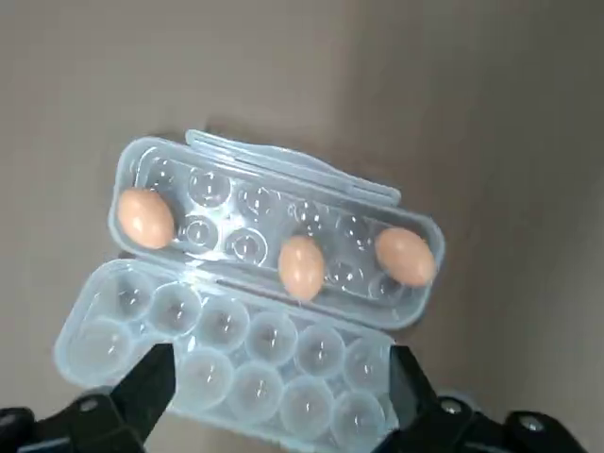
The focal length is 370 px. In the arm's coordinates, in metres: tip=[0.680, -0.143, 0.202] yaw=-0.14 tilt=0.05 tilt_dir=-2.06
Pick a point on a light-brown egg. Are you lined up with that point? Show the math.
Light-brown egg: pixel (300, 257)
Where the gripper would land: (300, 256)
Gap right in the image ≈ 0.000 m
Gap up in the image ≈ -0.001 m
Image right, in the arm's axes = (cos(yaw), sin(yaw)) = (cos(-0.14), sin(-0.14)) = (0.990, -0.140)
Image up, in the arm's axes = (-sin(yaw), cos(yaw)) = (0.140, 0.990)
Move = gap right × image right + gap up × image up = 0.000 × (0.990, -0.140) + (-0.001) × (0.140, 0.990) = (0.000, -0.001) m
Goal = tip + move = (0.680, -0.143) + (0.000, -0.001) = (0.680, -0.144) m
Distance to move = √(0.000² + (-0.001)²) = 0.001 m
Lined up (within 0.02 m)? 0.001 < 0.02, so yes
